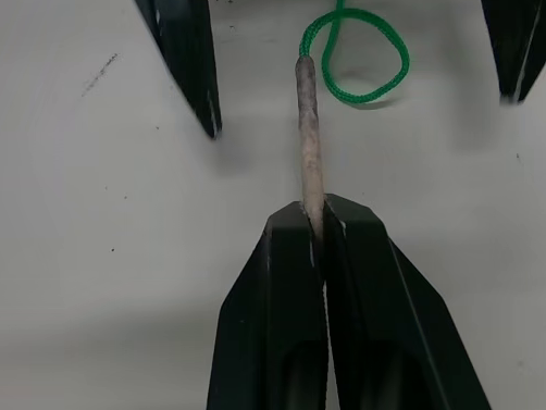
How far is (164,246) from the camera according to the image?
0.118 meters

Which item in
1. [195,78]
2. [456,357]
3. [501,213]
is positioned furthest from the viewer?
[501,213]

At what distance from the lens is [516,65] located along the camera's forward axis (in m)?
0.097

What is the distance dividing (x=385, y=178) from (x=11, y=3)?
0.141 metres

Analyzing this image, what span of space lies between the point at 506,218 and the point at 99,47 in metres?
0.137

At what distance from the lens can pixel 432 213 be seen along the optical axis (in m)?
0.120

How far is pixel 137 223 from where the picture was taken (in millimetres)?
120

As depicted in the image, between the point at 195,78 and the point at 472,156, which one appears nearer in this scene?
the point at 195,78

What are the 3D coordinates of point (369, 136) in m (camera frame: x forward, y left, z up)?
(0.126, -0.029, 0.021)

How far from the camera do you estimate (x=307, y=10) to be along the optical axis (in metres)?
0.140

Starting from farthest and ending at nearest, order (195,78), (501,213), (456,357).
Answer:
(501,213) → (195,78) → (456,357)

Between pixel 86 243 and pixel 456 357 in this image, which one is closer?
pixel 456 357

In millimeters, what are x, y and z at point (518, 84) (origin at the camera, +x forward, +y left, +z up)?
(99, -58, 29)

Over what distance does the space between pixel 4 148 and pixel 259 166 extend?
0.257 ft

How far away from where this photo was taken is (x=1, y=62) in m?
0.137

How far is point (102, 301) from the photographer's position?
0.372 feet

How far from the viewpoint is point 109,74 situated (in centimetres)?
13.4

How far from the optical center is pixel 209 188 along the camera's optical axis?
0.122 m

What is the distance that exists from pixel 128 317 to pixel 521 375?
0.102 m

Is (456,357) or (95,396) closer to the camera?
(456,357)

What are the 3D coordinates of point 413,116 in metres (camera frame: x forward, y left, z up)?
(0.129, -0.043, 0.027)

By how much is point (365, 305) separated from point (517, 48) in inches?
2.92

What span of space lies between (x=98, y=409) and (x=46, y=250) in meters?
0.044
